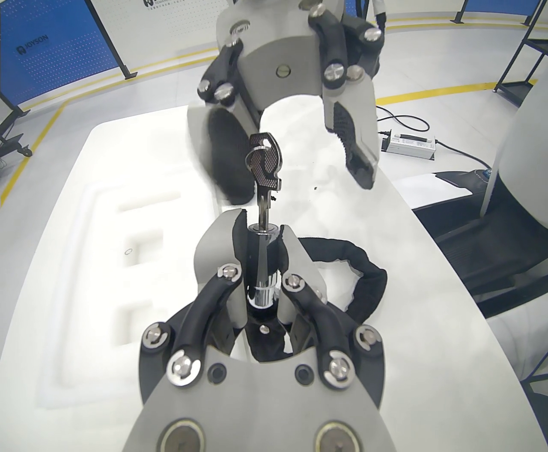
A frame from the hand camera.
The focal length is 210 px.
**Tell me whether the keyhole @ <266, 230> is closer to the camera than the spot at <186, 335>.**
Nope.

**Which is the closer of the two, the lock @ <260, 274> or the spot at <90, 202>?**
The lock @ <260, 274>.

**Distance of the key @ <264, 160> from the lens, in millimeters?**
Approximately 113 millimeters.

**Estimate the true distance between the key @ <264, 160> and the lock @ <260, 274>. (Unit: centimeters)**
Approximately 6.3 centimeters.

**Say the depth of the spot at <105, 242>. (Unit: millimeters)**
Approximately 269 millimeters.

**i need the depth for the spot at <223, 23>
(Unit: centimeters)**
Approximately 11.2 centimeters.

